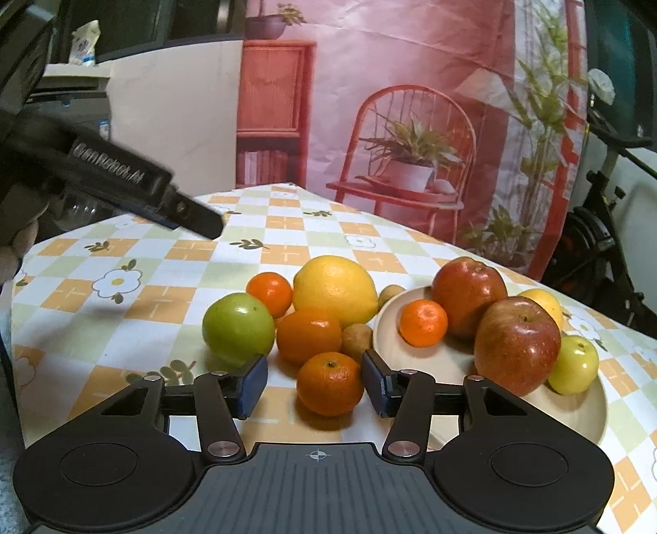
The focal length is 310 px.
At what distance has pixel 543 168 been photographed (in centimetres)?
81.0

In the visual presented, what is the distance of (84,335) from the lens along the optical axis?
0.620 ft

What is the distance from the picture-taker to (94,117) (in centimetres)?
82.9

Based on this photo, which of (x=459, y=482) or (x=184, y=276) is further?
(x=184, y=276)

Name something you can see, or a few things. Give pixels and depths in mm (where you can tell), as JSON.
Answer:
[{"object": "big yellow citrus", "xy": [335, 289], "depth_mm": 207}, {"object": "mandarin", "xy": [330, 384], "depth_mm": 148}, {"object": "small green apple", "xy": [574, 363]}, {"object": "beige plate", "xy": [459, 369], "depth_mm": 196}]

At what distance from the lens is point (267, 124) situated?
768 mm

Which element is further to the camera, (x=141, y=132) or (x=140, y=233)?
(x=141, y=132)

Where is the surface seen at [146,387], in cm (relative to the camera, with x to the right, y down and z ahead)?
(-5.0, 2.9, 7.7)

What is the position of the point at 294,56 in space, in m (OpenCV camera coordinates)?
(-0.056, -0.632, 0.667)

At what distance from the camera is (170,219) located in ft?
0.49

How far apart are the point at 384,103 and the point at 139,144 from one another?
3.195 feet

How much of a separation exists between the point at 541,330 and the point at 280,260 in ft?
0.84

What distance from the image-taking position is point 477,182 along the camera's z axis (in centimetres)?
85.9

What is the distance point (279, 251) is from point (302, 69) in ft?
2.14

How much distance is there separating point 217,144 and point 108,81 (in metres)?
0.63

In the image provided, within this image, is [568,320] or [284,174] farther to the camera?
[284,174]

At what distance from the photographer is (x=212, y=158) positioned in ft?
3.58

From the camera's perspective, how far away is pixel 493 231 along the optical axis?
945 millimetres
